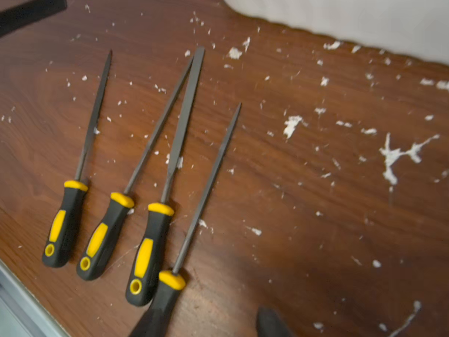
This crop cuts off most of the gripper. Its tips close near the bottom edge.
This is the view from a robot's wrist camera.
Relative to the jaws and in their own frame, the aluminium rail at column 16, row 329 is 15.3 centimetres to the left, 10.8 centimetres down and 7.2 centimetres forward.
